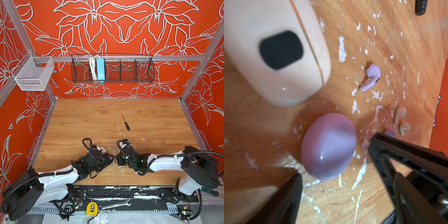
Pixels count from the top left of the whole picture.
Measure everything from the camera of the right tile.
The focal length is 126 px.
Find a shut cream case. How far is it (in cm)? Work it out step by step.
Pixel: (268, 52)
Opposite edges: (231, 61), (318, 21)
Span in pixels = √((318 - 231)² + (61 - 21)²) = 96 px
Physical span ≈ 4.3 cm
Distance from the camera = focal length · physical span / span in pixels = 126 · 4.3 / 96 = 5.6 cm
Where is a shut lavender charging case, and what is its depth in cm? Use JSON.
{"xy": [329, 145], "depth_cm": 8.7}
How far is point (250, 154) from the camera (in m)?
0.072
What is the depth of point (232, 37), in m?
0.046
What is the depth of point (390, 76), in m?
0.188
